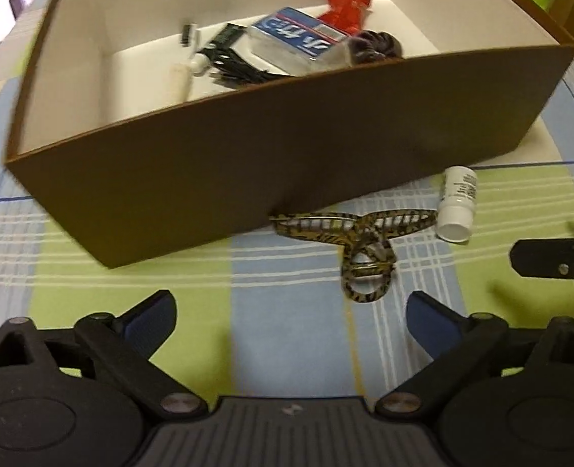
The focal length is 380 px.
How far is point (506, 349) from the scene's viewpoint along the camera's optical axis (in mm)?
83

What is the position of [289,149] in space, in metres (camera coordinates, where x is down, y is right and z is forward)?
(-0.040, 0.001, 0.180)

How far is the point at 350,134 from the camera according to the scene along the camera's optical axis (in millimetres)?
184

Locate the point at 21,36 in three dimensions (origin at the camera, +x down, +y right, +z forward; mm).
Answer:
(-258, -364, 367)

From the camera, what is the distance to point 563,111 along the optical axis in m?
0.295

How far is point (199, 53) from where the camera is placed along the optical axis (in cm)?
30.3

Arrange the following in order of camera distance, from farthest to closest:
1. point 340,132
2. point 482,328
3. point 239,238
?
1. point 239,238
2. point 340,132
3. point 482,328

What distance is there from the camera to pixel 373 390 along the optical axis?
0.195 metres

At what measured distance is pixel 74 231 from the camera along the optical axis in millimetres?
181

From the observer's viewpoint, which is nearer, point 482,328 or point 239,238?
point 482,328

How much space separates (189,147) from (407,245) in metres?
0.148

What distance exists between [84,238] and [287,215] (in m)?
0.123

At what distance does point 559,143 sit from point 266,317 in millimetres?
298

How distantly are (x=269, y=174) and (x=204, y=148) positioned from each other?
4.3 cm

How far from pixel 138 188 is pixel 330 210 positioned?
12.5 cm

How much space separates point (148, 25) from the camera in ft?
1.033

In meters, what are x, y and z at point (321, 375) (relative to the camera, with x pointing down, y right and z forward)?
(0.079, 0.019, 0.200)

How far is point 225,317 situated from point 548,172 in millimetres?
277

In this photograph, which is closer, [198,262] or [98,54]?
[198,262]

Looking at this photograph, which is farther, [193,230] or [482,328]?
[193,230]

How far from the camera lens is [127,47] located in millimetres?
329

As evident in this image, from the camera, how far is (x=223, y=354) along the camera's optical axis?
0.206 meters

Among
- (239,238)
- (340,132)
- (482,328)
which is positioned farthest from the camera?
(239,238)
